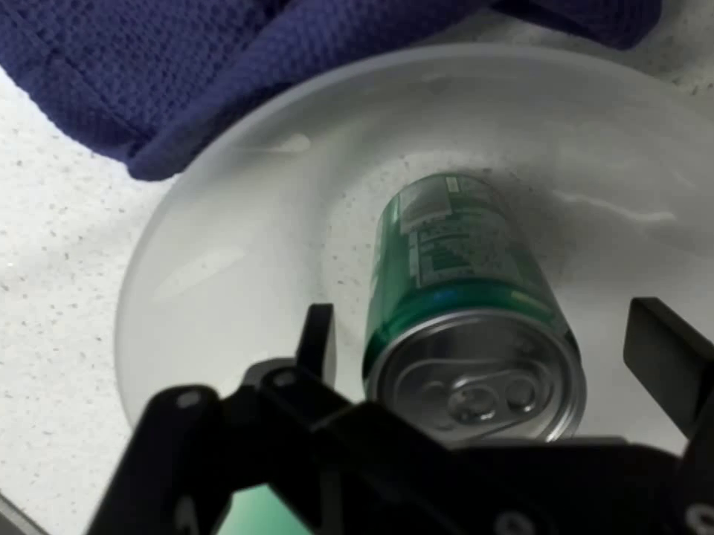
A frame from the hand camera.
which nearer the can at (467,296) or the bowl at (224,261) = The can.
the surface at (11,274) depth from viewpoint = 10 in.
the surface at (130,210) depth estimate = 9 in.
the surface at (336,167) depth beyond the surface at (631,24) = 2 in.
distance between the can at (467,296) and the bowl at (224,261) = 4 in.
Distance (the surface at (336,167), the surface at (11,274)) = 6 in.
